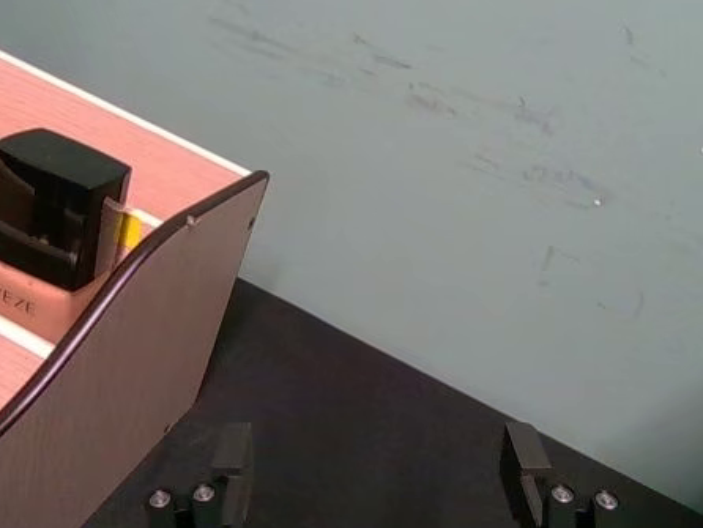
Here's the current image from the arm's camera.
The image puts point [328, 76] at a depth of 39 cm.
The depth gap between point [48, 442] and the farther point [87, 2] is 24 cm.
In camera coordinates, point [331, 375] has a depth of 39 cm.
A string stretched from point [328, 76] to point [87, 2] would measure 18 cm.
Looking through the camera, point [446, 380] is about 45 cm away.
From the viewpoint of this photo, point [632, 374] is 40 cm away.
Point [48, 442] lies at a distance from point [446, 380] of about 30 cm.
